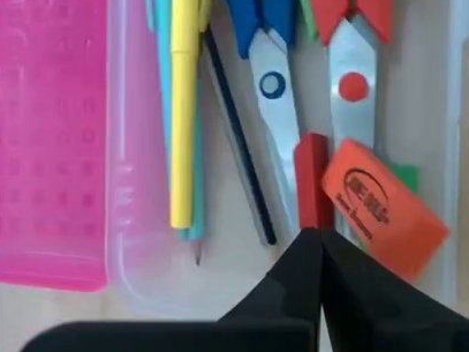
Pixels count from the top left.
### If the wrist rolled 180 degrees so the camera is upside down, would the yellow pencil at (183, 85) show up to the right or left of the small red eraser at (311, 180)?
right

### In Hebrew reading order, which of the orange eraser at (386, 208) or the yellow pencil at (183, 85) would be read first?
the orange eraser

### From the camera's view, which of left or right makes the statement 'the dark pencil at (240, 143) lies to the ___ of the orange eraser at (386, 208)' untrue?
right

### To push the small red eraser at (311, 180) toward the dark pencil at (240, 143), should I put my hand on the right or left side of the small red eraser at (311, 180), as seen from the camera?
right

